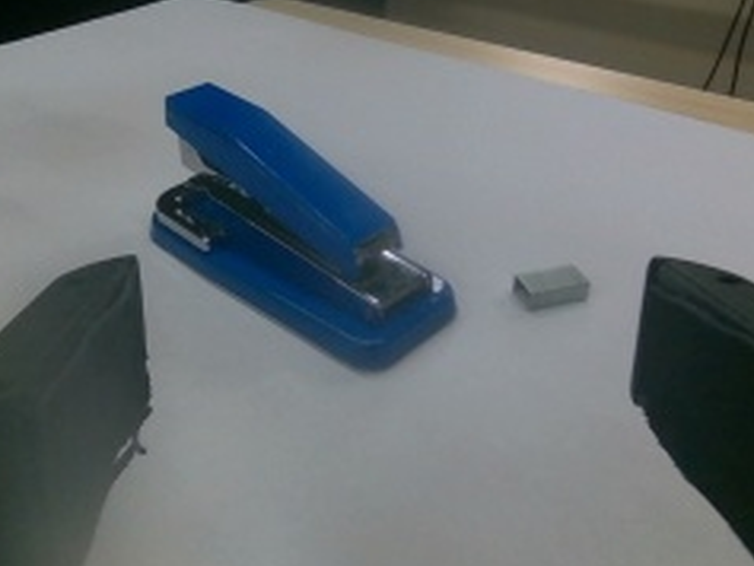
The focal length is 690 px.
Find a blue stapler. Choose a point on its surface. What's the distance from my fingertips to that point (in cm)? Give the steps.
Where the fingertips would meet: at (381, 293), depth: about 11.2 cm
Blue stapler: at (268, 220), depth: about 25.8 cm
Forward = object depth - fingertip depth = 25.8 - 11.2 = 14.6 cm
Right of the fingertips: about -3.0 cm
Down from the fingertips: about -1.9 cm
Straight-line distance = sqrt(forward^2 + right^2 + down^2) = sqrt(14.6^2 + (-3.0)^2 + (-1.9)^2) = 15.0 cm
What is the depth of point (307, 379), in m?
0.223
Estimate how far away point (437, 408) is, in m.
0.210
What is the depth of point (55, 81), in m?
0.468
